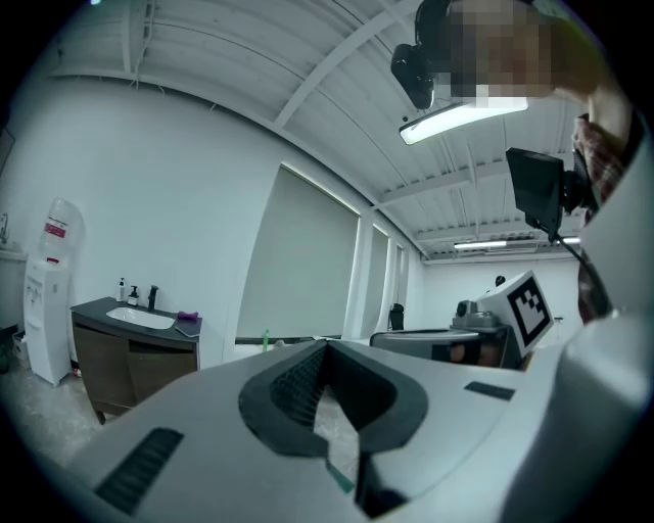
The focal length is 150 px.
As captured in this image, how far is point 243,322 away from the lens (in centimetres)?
139.9

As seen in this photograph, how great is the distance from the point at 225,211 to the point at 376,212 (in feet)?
8.406

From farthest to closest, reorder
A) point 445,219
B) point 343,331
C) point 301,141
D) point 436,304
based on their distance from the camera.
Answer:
1. point 436,304
2. point 445,219
3. point 343,331
4. point 301,141

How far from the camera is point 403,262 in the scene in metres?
3.687

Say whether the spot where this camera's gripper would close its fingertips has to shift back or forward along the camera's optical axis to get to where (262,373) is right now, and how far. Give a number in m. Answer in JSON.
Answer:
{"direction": "back", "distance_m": 0.047}

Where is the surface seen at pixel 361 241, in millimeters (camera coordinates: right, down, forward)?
(587, -375, 2584)

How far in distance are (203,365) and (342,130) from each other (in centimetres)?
281.3

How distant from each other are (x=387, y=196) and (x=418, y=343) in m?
2.798

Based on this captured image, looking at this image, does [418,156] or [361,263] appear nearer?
[418,156]

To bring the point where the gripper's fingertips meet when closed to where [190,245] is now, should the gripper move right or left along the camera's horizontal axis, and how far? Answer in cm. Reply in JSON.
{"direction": "left", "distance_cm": 111.2}

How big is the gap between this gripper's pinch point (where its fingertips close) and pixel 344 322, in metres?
2.411

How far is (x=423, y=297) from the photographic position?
13.340 ft

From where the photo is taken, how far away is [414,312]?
148.45 inches

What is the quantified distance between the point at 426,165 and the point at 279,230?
216.5 centimetres

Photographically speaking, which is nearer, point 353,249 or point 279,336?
point 279,336

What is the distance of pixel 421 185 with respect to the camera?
2.007 m

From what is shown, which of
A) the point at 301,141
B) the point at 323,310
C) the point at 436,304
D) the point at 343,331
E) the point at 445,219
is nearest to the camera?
the point at 301,141

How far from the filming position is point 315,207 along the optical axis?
2.060 meters

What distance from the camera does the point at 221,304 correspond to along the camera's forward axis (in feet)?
3.772

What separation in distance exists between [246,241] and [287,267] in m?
0.571

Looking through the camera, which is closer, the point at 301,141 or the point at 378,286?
the point at 301,141

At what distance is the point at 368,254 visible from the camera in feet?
8.476

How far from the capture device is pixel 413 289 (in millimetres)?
3763

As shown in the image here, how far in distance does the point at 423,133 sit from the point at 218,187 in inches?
76.49

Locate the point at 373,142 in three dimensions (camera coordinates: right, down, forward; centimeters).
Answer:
(58.1, -151.1, 159.5)

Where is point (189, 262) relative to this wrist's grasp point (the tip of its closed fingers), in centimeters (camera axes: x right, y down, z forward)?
(-111.0, -6.6, 89.4)

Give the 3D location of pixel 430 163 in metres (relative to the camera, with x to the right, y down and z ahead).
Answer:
(1.422, -1.368, 1.668)
